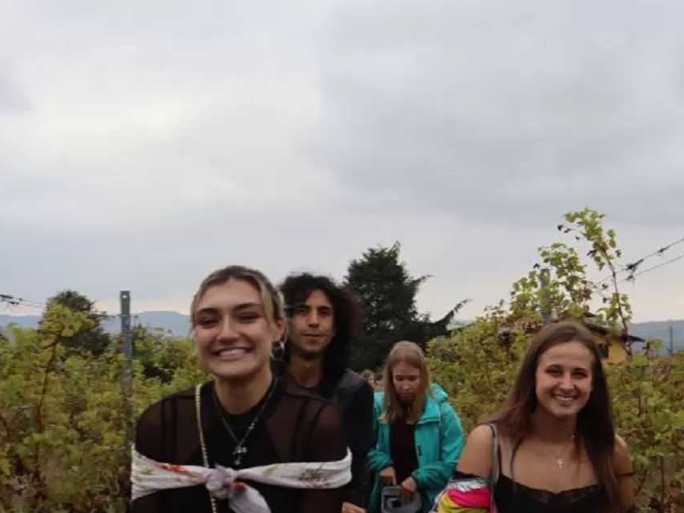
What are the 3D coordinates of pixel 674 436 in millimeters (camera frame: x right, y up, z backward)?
(1841, -994, -4830)

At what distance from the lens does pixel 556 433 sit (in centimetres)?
227

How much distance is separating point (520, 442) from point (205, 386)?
909 mm

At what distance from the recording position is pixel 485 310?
828 centimetres

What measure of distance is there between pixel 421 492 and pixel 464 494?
223 cm

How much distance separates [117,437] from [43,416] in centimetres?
72

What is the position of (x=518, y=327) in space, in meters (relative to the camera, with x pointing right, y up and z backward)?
(1.43, -0.57, -7.04)

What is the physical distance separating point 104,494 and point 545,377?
160 inches

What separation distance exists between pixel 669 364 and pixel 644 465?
0.60 meters

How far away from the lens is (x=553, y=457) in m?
2.25

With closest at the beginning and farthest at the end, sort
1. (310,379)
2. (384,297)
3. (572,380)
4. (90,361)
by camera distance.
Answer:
(572,380) → (310,379) → (90,361) → (384,297)

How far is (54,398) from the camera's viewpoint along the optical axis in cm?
493

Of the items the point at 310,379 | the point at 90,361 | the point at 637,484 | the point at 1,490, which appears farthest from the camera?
the point at 90,361

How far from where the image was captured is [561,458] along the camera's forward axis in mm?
2256

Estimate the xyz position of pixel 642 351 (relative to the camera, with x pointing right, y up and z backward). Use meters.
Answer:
(1.79, -0.57, -5.20)

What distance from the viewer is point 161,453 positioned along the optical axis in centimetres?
170

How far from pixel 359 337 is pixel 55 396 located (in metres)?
2.42

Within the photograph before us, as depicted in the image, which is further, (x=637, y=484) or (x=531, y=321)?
(x=531, y=321)

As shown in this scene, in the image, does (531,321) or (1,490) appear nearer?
(1,490)

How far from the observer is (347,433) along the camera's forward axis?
3.16 m

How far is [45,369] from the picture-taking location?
4.68 metres

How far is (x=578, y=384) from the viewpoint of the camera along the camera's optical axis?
2.23 m

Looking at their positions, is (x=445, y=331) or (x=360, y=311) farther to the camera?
(x=445, y=331)
